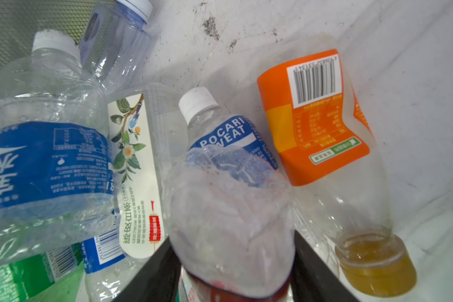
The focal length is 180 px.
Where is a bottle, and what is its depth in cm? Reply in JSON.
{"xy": [47, 199], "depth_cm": 10.7}
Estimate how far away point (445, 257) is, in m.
0.130
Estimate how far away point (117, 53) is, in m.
0.182
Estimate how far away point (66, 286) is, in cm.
15.8
